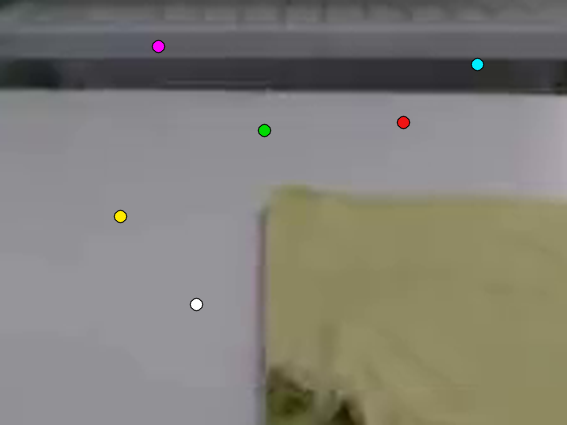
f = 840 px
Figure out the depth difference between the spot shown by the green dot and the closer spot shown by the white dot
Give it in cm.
~21.1 centimeters

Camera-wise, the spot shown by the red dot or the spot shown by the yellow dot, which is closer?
the spot shown by the yellow dot

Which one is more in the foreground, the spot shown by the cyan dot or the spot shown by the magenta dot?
the spot shown by the magenta dot

